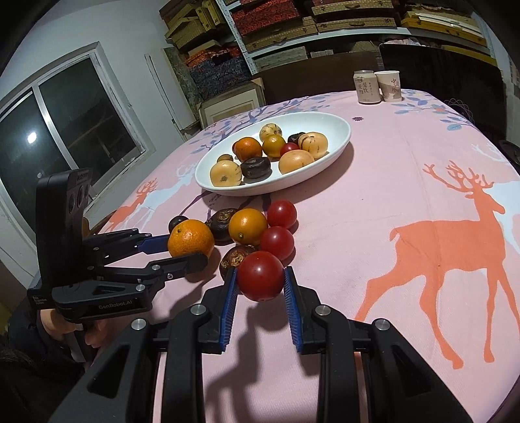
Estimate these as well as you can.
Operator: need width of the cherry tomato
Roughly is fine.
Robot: 3 centimetres
